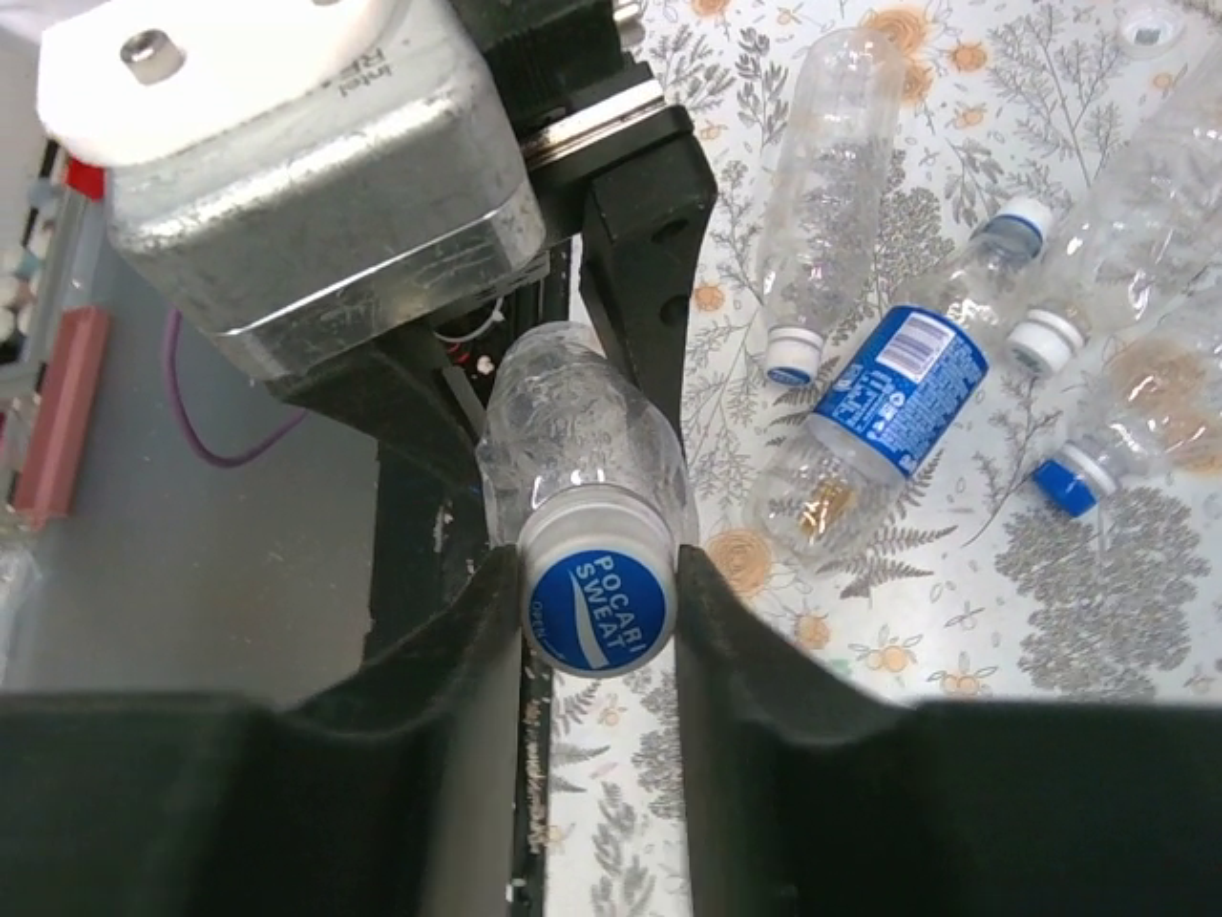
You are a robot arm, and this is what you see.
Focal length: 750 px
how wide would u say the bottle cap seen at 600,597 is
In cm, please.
2.7

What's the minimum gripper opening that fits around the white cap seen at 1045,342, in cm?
2.9

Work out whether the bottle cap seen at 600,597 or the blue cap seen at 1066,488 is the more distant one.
blue cap

